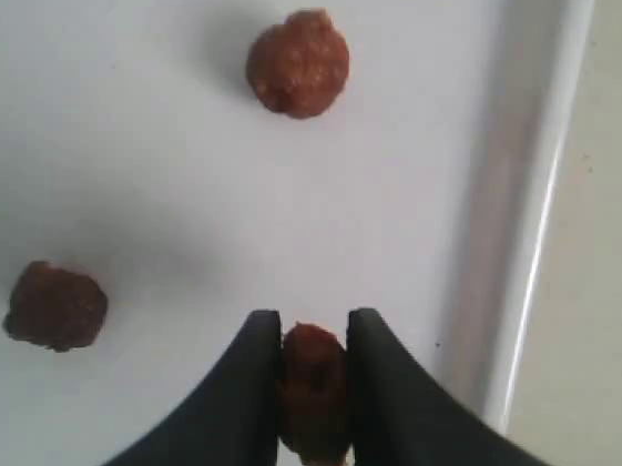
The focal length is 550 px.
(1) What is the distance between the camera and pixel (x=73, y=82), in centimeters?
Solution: The range from the camera to pixel (x=73, y=82) is 15.8 centimeters.
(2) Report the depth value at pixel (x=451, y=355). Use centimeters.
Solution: From where the picture was taken, pixel (x=451, y=355) is about 15.8 centimeters away.
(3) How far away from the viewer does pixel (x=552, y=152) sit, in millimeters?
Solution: Measured from the camera, pixel (x=552, y=152) is 144 millimeters away.
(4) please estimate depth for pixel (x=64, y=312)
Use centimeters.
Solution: Looking through the camera, pixel (x=64, y=312) is about 15.2 centimeters away.
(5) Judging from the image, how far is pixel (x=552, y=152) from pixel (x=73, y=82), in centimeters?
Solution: The distance from pixel (x=552, y=152) to pixel (x=73, y=82) is 13.6 centimeters.
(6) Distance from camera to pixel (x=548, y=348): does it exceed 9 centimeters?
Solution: Yep.
